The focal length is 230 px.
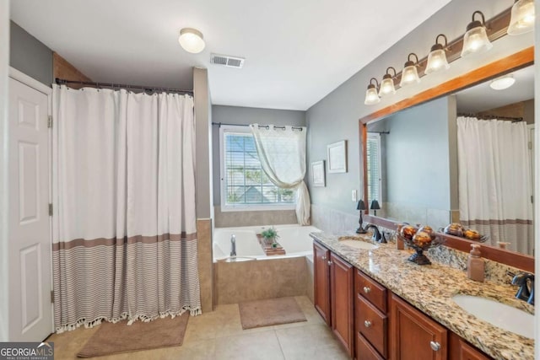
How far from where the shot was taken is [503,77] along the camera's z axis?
1.21m

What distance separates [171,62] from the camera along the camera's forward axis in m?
2.27

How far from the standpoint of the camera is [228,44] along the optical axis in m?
1.95

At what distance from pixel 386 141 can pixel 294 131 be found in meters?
1.86

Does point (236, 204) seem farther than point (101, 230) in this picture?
Yes

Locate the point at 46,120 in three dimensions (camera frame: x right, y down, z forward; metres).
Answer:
(-1.96, -0.53, 2.00)

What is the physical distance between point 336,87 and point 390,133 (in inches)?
44.7

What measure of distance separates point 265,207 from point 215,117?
1.65 meters

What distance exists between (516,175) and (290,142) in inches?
111

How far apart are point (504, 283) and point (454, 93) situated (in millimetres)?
1120

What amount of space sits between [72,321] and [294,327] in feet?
6.67

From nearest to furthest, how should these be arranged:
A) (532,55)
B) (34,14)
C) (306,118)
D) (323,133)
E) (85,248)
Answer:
(532,55), (34,14), (85,248), (323,133), (306,118)

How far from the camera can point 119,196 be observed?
85.9 inches

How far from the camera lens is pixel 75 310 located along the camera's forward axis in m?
2.11

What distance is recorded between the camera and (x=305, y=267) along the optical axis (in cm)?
266

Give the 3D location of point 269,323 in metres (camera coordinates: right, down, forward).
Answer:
(0.00, 1.36, 2.16)

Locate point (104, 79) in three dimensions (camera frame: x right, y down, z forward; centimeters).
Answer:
(-193, -117, 265)

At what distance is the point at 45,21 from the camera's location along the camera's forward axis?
5.45ft

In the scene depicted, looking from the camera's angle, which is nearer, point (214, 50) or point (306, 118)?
point (214, 50)

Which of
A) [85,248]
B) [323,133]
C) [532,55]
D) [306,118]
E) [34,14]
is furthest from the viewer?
[306,118]

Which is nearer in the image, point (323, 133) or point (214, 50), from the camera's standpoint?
point (214, 50)

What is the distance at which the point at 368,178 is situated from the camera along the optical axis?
2.32 m

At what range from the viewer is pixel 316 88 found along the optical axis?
2.93 meters
